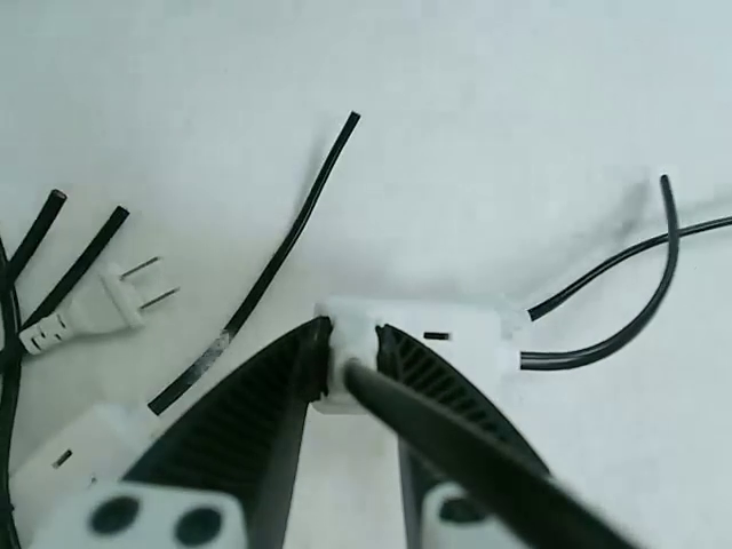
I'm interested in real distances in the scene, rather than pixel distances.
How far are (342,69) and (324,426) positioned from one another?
15.1 centimetres

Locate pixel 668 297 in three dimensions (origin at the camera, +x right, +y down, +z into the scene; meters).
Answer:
(0.126, 0.013, 0.212)

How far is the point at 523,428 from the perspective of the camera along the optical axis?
196 millimetres

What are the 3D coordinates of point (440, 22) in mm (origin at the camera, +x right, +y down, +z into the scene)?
(37, -113, 240)

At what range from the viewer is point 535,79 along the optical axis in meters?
0.235

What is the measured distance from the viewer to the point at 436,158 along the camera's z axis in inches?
8.73

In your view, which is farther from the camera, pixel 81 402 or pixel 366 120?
pixel 366 120

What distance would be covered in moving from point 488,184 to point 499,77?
2.09 inches

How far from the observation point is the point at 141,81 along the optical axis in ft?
0.730

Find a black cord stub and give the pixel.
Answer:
[279, 255]

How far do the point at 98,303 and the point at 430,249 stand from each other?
12.5cm

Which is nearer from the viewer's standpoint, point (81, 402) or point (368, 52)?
point (81, 402)

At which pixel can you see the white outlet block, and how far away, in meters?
(458, 332), 0.159 meters

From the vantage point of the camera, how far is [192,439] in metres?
0.090

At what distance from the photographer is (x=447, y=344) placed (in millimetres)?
157

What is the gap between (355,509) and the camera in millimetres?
184

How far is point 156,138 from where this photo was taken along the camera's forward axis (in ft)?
0.706

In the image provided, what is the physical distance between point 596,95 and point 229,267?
178mm
